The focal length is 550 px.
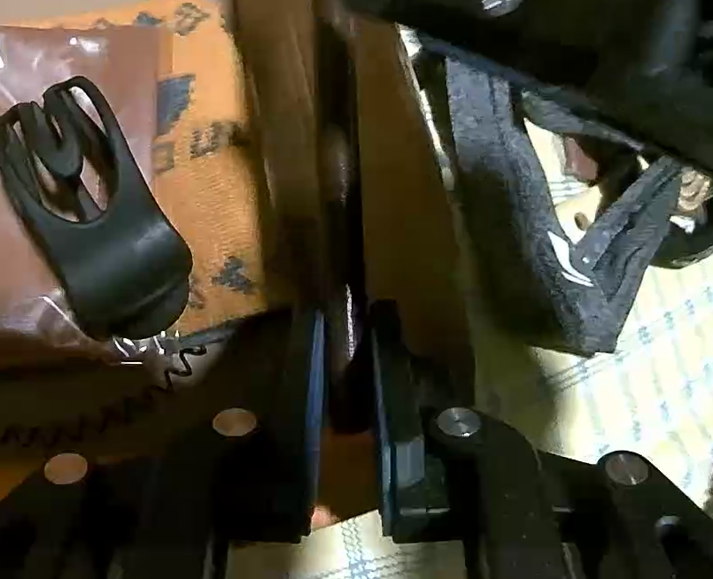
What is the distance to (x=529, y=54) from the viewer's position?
7.1cm

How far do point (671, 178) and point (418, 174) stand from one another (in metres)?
0.200

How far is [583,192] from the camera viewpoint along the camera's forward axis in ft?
0.916

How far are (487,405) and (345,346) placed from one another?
128mm

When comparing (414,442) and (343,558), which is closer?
(414,442)

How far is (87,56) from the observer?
156 millimetres

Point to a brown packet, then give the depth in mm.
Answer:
[6,96], 143 mm

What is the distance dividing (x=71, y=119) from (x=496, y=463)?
0.448ft

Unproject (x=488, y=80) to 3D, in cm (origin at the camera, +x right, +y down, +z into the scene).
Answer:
(6.6, -10.0, 24.8)

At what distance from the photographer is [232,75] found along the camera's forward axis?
17.8 centimetres

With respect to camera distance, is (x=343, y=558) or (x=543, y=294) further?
(x=543, y=294)

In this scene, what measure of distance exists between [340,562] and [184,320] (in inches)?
4.10

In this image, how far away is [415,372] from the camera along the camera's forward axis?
0.100m

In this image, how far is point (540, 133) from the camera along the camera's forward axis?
280 millimetres

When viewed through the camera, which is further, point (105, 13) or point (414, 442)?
point (105, 13)

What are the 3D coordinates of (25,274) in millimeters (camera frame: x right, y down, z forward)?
(-98, 0, 142)

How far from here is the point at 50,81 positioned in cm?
15.0

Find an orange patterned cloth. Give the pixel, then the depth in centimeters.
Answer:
(217, 172), 16.6 centimeters

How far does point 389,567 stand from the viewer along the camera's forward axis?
189mm
